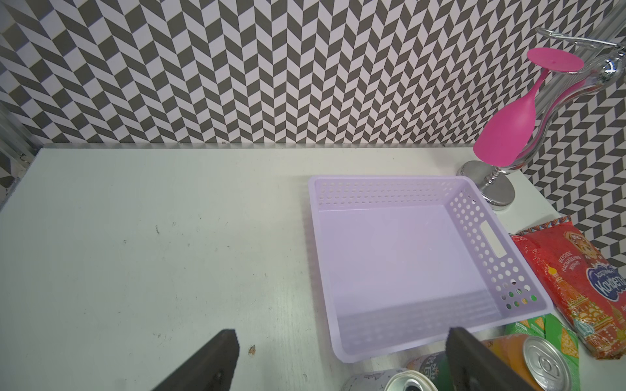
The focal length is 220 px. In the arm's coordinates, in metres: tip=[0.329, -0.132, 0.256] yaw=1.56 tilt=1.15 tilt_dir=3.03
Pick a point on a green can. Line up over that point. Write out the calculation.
Green can: at (431, 365)
Spot straight below the gripper: (292, 375)
Offset right in the picture ≈ 0.150 m
Offset up in the picture ≈ 0.006 m
Picture right, in the arm's axes = (cos(yaw), sin(yaw)) = (cos(1.56), sin(1.56)) = (0.011, 1.000)
Picture up, in the arm's axes = (-sin(yaw), cos(yaw)) = (-1.000, 0.011)
Move = offset right * picture right + offset up * picture up = 0.150 * (0.011, 1.000) + 0.006 * (-1.000, 0.011) = (-0.004, 0.150) m
New position = tip + move = (0.329, -0.132) + (-0.004, 0.150) = (0.325, 0.018) m
Length of the move = sqrt((-0.004)^2 + 0.150^2) = 0.150 m
Lined up to begin with (within 0.02 m)? 0.150 >= 0.02, so no
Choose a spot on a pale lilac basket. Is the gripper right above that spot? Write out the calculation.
Pale lilac basket: at (424, 267)
Spot straight below the gripper: (292, 375)
Offset right in the picture ≈ 0.230 m
Offset up in the picture ≈ 0.155 m
Picture right, in the arm's axes = (cos(yaw), sin(yaw)) = (cos(1.56), sin(1.56)) = (0.011, 1.000)
Picture up, in the arm's axes = (-sin(yaw), cos(yaw)) = (-1.000, 0.011)
Move = offset right * picture right + offset up * picture up = 0.230 * (0.011, 1.000) + 0.155 * (-1.000, 0.011) = (-0.152, 0.232) m
New position = tip + move = (0.329, -0.132) + (-0.152, 0.232) = (0.177, 0.100) m
Length of the move = sqrt((-0.152)^2 + 0.232^2) = 0.277 m
Lined up (within 0.02 m)? 0.277 >= 0.02, so no
